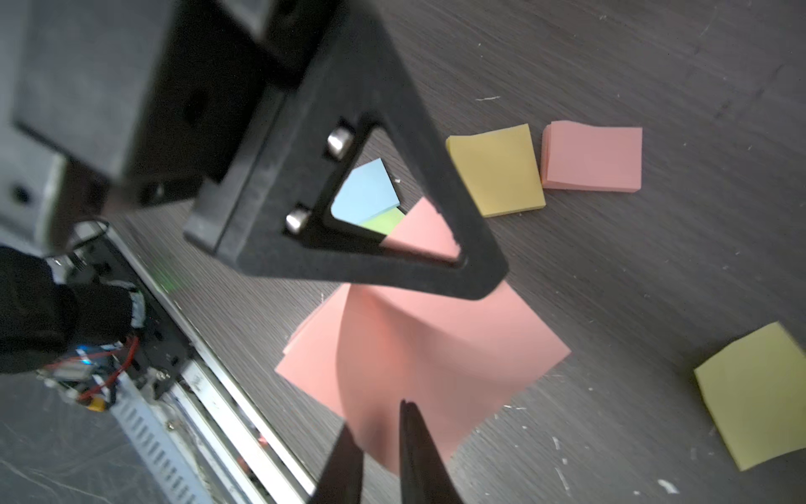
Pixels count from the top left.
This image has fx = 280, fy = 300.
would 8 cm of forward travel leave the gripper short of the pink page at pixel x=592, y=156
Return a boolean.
true
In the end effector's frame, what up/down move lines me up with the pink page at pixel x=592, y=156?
up: 5.1 cm
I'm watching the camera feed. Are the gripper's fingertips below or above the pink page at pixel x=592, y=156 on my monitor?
below
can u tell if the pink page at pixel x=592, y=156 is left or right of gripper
right
